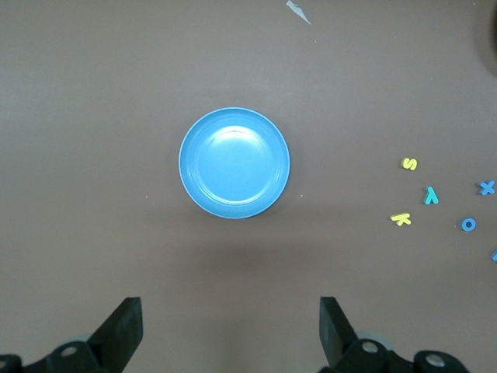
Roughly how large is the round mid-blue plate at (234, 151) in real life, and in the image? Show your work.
Actual size ~ 19.8 cm
Edges: (194, 123), (273, 202)
Size in pixels = sqrt((273 - 194)**2 + (202 - 123)**2) = 112 px
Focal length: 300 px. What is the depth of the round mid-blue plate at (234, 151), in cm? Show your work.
Depth = focal length * actual size / size in pixels = 300 * 19.8 / 112 = 53.0 cm
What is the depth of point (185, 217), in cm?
57.6
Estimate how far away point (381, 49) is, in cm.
52.0
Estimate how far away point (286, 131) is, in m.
0.547
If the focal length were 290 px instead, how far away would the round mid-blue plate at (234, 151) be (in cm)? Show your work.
Depth = focal length * actual size / size in pixels = 290 * 19.8 / 112 = 51.3 cm
